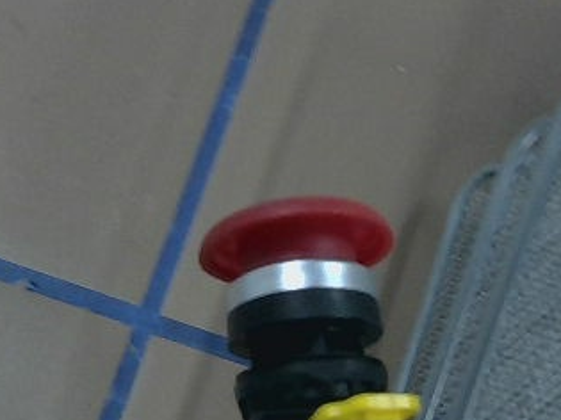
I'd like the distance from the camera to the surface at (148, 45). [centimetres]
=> 40.3cm
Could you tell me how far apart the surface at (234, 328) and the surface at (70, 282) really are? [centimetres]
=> 24.0cm
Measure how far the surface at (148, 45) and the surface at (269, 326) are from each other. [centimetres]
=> 27.0cm
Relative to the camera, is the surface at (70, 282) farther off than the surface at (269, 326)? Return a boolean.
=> true
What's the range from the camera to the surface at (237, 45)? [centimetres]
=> 40.5cm
